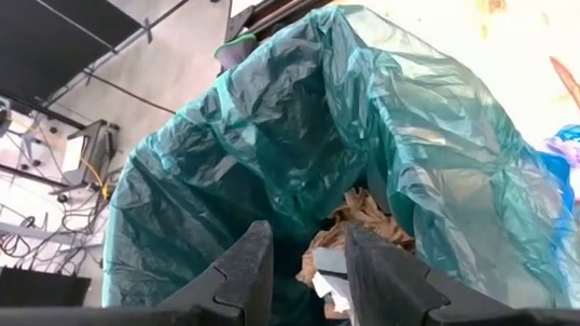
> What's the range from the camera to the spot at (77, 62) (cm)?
320.0 centimeters
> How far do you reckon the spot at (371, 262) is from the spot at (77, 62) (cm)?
381.5 centimeters
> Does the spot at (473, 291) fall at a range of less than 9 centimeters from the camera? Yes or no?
yes
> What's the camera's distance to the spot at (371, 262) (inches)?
3.3 inches
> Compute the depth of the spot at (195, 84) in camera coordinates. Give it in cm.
225.5 centimeters
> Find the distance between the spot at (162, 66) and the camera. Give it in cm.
266.0 centimeters
